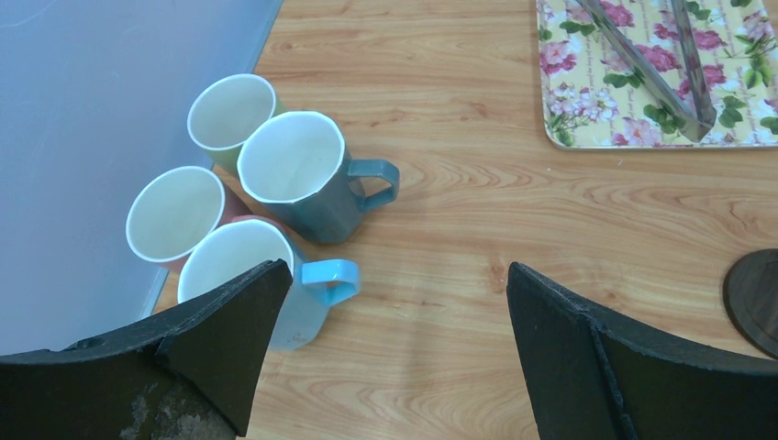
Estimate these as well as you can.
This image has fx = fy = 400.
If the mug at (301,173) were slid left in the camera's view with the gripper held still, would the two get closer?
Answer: No
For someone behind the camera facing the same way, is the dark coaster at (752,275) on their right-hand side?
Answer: Yes
